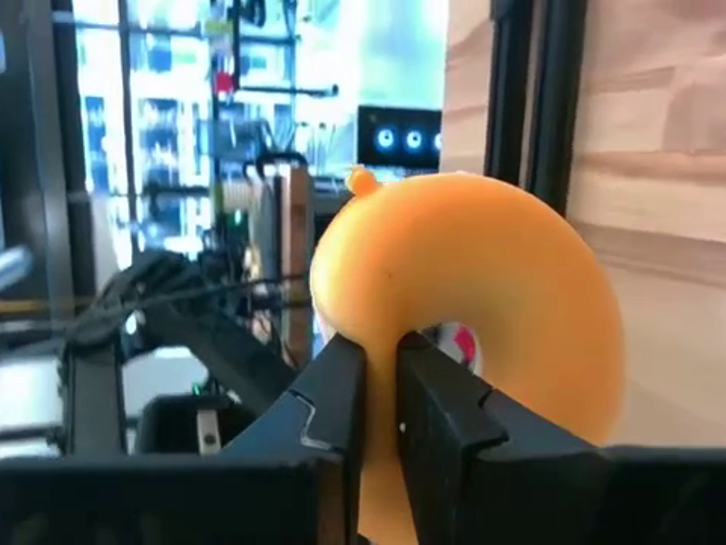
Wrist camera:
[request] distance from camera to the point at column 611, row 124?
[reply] approx. 30.4 centimetres
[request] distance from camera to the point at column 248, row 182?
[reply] approx. 193.9 centimetres
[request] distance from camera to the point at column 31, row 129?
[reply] approx. 359.7 centimetres
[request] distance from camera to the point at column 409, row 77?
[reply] approx. 246.7 centimetres
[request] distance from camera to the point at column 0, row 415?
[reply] approx. 343.6 centimetres
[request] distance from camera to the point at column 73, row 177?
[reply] approx. 378.0 centimetres
